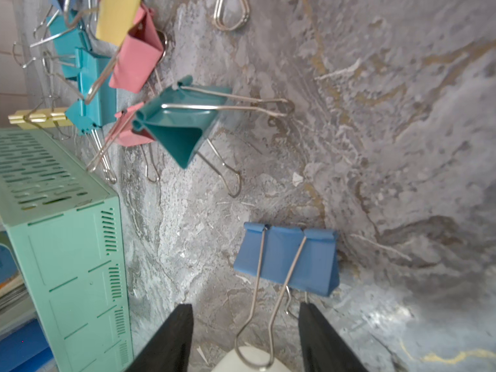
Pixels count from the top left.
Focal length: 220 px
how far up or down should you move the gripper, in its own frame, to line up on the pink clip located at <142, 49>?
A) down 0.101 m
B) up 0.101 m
B) up 0.101 m
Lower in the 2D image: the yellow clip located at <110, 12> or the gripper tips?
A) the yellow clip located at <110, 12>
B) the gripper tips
B) the gripper tips
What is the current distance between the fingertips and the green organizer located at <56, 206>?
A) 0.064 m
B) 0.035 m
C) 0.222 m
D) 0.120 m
C) 0.222 m
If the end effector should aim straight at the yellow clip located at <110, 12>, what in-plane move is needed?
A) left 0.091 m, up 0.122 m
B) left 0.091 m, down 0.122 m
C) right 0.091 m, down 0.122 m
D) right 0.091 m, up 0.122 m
A) left 0.091 m, up 0.122 m
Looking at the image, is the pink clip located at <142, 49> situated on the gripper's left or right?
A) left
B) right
A) left
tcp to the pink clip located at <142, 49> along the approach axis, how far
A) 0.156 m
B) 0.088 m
B) 0.088 m
